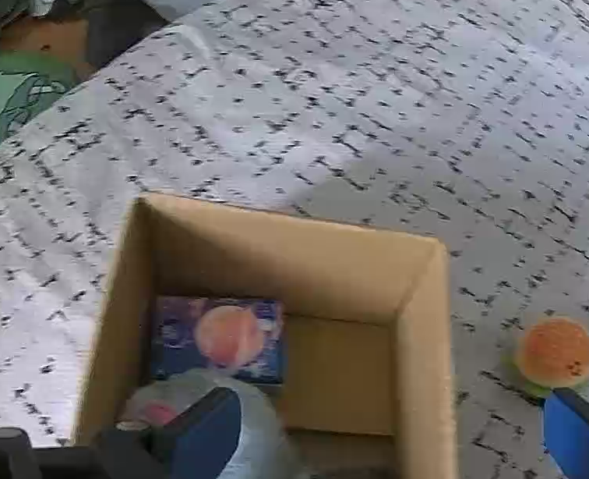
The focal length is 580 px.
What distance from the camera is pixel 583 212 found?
0.417m

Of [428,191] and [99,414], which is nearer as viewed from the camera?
[99,414]

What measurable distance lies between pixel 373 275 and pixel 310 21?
29.8 cm

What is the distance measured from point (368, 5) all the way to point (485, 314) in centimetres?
32.7

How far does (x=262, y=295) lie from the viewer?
1.062 feet

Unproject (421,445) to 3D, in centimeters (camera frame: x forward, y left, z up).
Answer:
(25.6, -5.7, -9.7)

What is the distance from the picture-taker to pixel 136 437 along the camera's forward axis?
3.84 inches

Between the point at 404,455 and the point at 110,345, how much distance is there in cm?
15.7

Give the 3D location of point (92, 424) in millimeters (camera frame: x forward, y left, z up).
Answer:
(222, 86, -74)

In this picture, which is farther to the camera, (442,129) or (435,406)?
(442,129)

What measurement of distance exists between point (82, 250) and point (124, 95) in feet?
0.425

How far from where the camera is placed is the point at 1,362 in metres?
0.303

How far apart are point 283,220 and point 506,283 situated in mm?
184

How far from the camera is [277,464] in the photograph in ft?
0.790

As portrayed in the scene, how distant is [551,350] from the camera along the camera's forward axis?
0.317 metres

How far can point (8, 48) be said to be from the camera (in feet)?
3.497

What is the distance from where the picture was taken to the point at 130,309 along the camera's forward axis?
0.274 m

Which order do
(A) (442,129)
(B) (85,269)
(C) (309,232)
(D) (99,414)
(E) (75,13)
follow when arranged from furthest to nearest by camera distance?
(E) (75,13) > (A) (442,129) > (B) (85,269) > (C) (309,232) > (D) (99,414)

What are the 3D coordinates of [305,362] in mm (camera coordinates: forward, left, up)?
(324, -6, -69)

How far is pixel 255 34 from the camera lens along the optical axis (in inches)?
18.70

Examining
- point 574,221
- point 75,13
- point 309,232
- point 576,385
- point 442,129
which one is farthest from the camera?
point 75,13

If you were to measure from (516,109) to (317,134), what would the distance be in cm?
19.3

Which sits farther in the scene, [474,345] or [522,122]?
[522,122]
